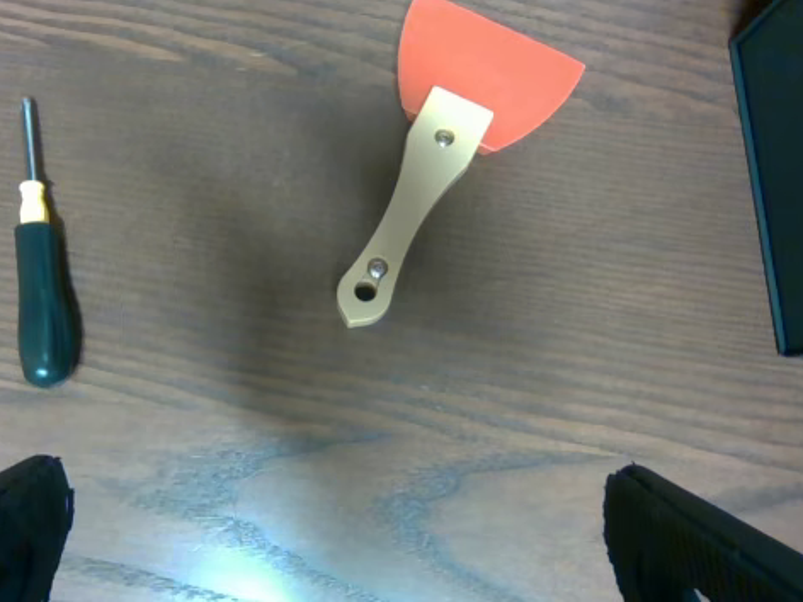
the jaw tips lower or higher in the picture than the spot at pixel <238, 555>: higher
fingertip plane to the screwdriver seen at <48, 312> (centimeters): 14.7
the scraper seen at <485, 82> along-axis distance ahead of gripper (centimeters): 23.5
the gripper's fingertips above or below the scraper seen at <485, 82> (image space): below
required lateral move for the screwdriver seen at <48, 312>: left
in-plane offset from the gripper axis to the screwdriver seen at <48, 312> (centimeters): left by 13.1; down by 4.3
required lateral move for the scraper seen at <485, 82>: right
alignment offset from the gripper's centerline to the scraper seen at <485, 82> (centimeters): right by 7.6; up by 4.6
